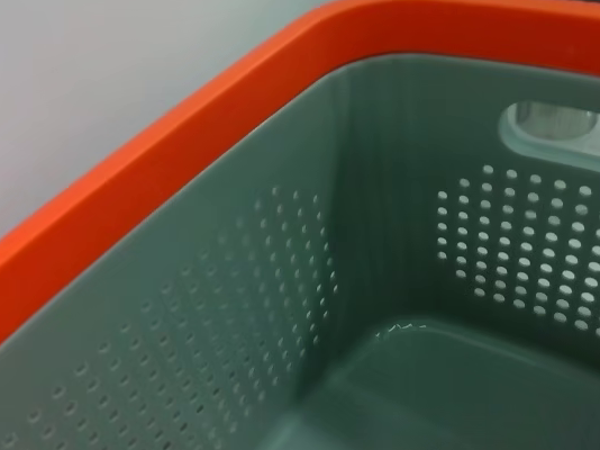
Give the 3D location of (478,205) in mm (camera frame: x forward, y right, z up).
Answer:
(309, 80, 9)

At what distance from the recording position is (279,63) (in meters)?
0.251

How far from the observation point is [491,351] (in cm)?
35.7

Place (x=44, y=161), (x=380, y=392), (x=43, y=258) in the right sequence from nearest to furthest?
(x=43, y=258) → (x=44, y=161) → (x=380, y=392)

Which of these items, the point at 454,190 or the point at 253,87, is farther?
the point at 454,190

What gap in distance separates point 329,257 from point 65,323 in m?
0.141

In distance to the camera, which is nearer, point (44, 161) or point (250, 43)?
point (44, 161)

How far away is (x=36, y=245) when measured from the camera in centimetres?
19.8

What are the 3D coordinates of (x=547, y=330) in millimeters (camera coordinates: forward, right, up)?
(338, 123, -52)

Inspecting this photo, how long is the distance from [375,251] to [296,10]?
12.1cm

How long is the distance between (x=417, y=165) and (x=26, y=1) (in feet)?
0.552

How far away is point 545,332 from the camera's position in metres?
0.339

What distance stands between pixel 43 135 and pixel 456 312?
0.224 meters

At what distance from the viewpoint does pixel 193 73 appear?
11.23 inches

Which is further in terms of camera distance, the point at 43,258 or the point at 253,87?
the point at 253,87

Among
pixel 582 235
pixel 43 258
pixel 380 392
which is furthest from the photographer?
pixel 380 392

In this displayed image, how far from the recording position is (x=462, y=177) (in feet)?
0.993

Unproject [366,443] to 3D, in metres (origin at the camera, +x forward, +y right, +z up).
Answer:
(0.334, 0.033, -0.108)

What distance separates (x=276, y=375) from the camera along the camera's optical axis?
32.8 centimetres

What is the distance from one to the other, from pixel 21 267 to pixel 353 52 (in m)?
0.149

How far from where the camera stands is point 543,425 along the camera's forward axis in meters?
0.325

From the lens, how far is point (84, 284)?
0.708 ft

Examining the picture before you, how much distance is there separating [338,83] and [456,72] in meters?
0.046
